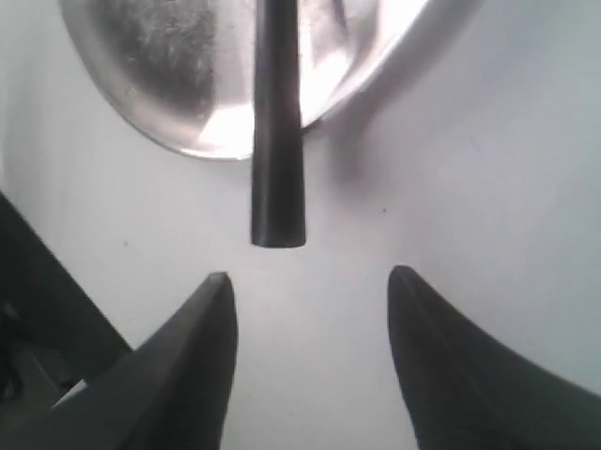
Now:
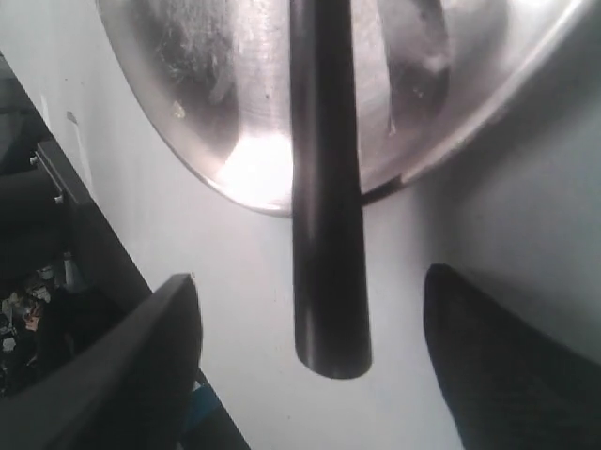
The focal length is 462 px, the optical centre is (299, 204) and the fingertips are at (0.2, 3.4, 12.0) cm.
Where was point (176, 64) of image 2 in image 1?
[132, 54]
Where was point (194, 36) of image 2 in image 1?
[153, 31]
